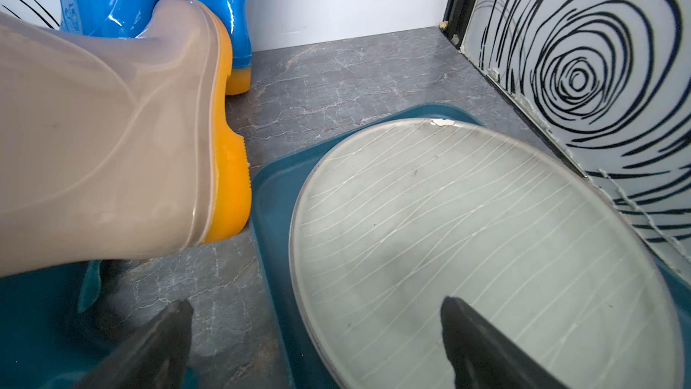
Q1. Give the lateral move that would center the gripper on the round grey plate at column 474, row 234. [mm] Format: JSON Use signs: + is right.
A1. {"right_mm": 104}

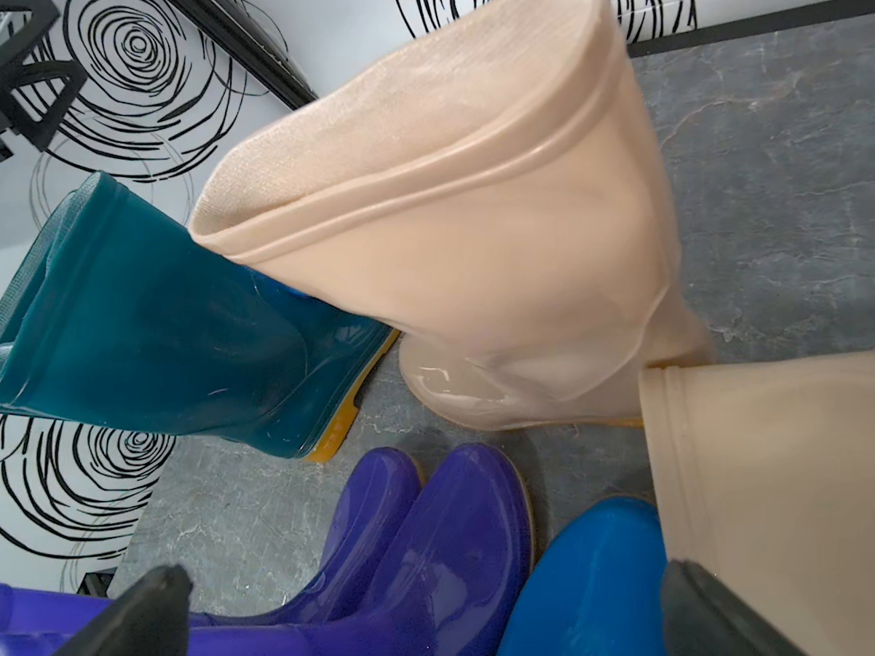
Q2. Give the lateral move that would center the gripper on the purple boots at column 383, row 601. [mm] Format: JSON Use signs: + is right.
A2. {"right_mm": -27}

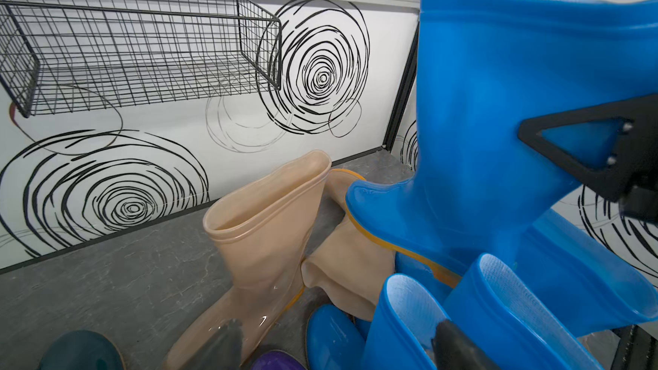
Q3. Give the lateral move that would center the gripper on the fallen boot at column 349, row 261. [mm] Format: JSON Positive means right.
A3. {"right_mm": 16}

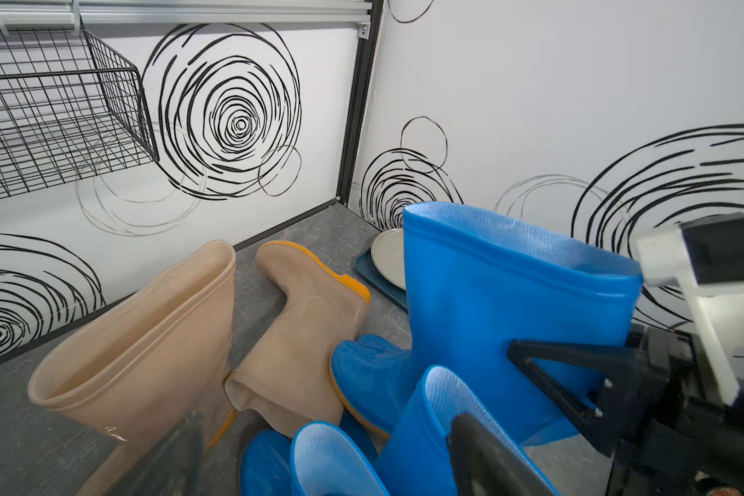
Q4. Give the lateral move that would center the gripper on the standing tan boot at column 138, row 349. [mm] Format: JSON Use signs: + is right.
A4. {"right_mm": -141}

